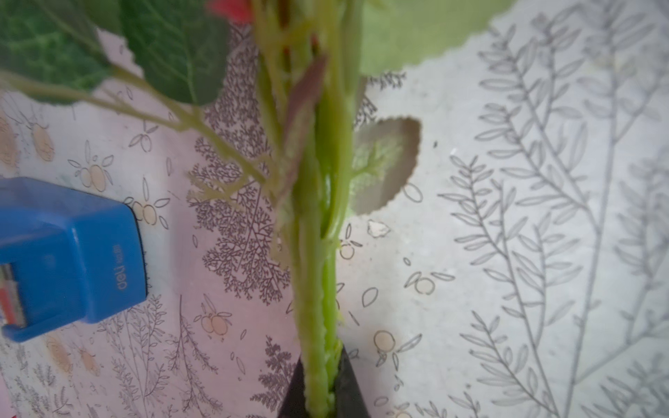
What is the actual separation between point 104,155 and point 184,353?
103 mm

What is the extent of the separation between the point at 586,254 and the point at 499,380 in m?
0.05

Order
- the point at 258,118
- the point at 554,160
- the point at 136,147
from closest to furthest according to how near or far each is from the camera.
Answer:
the point at 554,160
the point at 258,118
the point at 136,147

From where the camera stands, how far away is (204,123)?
0.09 metres

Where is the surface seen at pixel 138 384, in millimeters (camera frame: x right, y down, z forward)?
(-121, 101, 150)

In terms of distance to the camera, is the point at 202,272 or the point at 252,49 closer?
the point at 252,49

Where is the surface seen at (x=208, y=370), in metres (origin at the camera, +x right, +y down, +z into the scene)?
(-0.063, 0.077, 0.124)

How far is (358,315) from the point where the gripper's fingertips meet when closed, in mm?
21

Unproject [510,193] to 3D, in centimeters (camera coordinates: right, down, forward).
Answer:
(5.2, -0.6, 6.6)

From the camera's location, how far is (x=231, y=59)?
8.1 cm

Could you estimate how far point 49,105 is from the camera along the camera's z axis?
11.6 centimetres

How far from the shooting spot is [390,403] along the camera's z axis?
0.09 m

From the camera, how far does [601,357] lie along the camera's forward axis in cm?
6.9

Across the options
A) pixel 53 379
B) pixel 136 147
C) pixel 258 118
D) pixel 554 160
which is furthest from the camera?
pixel 53 379

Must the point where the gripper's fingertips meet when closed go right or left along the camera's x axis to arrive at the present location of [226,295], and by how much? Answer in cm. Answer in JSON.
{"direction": "left", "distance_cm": 4.6}

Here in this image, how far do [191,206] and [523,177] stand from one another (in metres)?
0.12

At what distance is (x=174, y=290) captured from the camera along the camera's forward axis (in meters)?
0.12

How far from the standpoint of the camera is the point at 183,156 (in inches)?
3.83

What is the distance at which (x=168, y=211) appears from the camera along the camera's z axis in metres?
0.11

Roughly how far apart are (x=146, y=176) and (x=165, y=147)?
0.02 m

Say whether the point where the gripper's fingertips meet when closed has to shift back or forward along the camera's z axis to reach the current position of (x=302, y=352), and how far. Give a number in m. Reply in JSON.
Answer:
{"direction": "back", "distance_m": 0.023}

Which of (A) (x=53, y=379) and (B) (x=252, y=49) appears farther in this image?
(A) (x=53, y=379)

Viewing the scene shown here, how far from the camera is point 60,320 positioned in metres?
0.10

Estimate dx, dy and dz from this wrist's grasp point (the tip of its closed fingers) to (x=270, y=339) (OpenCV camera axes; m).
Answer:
(-0.025, 0.001, 0.010)

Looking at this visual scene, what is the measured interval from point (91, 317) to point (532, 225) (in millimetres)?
174

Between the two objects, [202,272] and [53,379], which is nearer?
[202,272]
